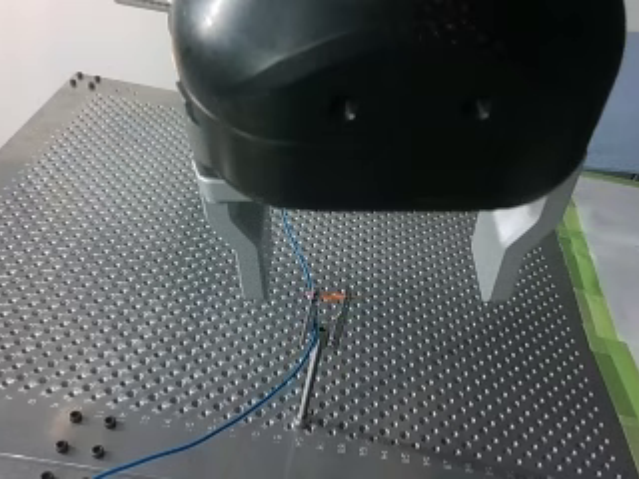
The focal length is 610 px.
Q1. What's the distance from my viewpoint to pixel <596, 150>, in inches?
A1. 44.4

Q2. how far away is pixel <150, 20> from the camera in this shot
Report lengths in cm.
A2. 148.4

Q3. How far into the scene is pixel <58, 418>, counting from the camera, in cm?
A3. 53.3

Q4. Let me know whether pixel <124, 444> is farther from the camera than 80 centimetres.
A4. No

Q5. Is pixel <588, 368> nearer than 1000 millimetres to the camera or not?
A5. Yes

